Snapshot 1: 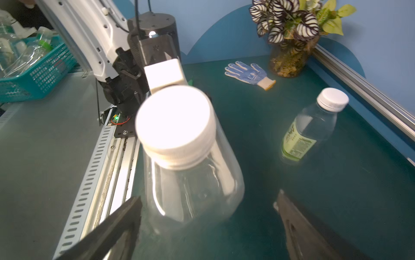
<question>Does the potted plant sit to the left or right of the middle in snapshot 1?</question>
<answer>right</answer>
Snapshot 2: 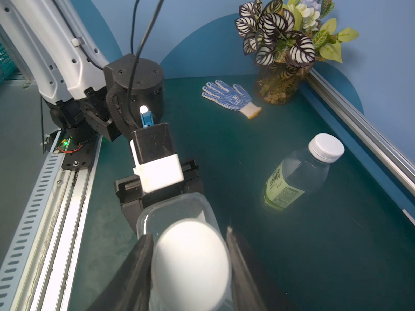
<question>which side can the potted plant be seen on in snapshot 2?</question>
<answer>right</answer>
